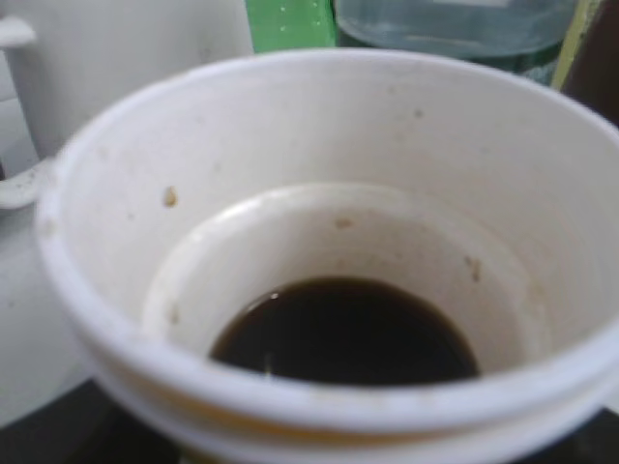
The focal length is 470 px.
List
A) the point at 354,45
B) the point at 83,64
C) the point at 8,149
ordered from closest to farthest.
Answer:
the point at 354,45 < the point at 83,64 < the point at 8,149

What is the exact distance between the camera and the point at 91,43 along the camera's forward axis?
0.460ft

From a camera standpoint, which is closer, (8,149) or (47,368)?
(47,368)

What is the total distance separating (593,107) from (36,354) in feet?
0.594

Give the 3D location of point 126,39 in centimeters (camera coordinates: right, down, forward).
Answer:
(-5.4, -5.2, 14.1)

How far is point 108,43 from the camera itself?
141mm

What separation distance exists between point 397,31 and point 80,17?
0.091 m

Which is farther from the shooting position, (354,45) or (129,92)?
(129,92)

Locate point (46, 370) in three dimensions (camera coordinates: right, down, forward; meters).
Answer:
(-0.070, 0.041, 0.128)

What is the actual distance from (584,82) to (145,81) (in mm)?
141

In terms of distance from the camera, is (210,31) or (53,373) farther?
(210,31)

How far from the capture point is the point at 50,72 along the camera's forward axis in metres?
0.146

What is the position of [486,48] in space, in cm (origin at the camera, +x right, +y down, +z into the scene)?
(3.9, -3.7, 10.7)

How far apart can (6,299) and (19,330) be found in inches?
0.63

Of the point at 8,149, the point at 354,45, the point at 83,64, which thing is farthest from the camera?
the point at 8,149

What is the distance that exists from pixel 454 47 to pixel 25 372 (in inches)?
5.32

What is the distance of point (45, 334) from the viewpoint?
0.138 metres

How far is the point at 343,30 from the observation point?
4.74 inches

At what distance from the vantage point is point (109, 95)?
5.85 inches

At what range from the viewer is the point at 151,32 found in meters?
0.143

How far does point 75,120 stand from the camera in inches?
6.05

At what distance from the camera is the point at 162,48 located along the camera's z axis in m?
0.147

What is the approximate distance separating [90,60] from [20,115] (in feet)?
0.484
